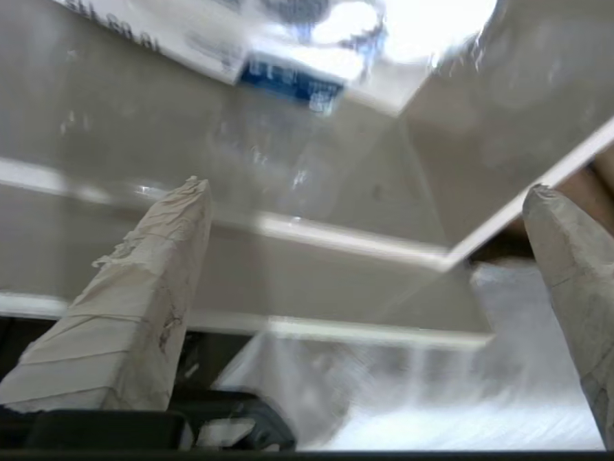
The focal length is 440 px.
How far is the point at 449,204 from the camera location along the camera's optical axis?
32.3 cm

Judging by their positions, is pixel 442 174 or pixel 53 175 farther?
pixel 442 174

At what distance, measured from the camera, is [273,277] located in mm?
240

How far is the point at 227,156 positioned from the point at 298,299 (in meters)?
0.09

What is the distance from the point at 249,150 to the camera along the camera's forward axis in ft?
0.90

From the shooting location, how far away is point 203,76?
0.949 feet

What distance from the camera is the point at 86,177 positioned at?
21.4cm

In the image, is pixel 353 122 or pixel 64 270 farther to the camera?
pixel 353 122

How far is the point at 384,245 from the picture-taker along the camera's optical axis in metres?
0.29

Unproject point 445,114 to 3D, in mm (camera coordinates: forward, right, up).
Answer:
(348, 112, 93)

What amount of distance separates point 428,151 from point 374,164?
2.16 inches

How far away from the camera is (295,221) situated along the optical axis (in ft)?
0.86

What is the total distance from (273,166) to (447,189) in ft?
0.45

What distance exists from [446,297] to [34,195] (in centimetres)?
24.5

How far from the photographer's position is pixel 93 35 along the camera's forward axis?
0.26m

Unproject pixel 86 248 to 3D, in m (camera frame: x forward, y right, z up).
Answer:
(0.200, -0.097, -0.008)

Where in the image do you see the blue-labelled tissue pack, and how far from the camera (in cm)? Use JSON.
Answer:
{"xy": [291, 81], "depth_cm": 30.4}
